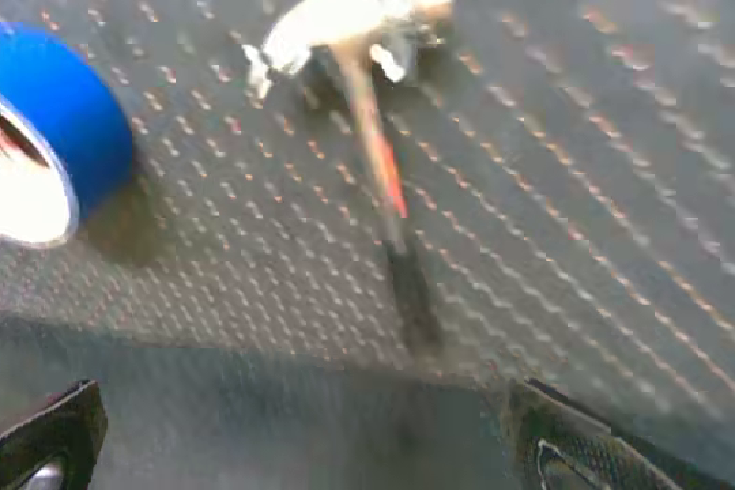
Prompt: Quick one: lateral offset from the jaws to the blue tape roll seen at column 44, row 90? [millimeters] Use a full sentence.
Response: To be in line with the blue tape roll seen at column 44, row 90, the fingertips should slide 116 millimeters to the left.

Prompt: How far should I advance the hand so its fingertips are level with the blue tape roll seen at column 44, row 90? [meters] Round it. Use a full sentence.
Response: Along where the gripper points, the separation between its tips and the blue tape roll seen at column 44, row 90 is 0.13 meters.

